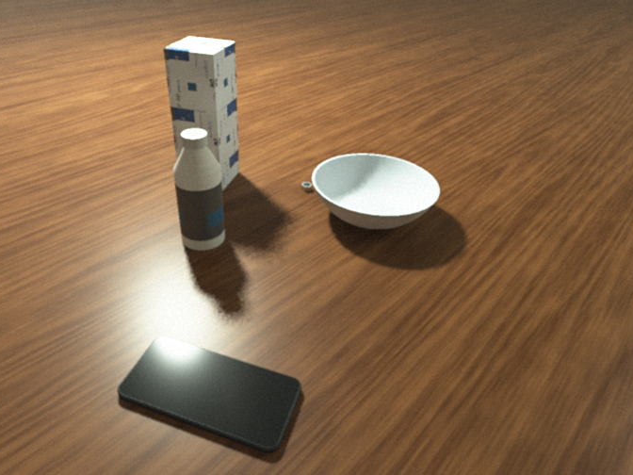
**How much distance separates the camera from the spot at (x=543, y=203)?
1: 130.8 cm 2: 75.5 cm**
2

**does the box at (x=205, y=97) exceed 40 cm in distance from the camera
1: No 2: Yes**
2

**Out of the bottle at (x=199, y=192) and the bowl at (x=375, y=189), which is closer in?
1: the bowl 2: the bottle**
2

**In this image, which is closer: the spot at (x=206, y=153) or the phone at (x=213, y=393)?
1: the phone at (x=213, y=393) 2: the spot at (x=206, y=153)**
1

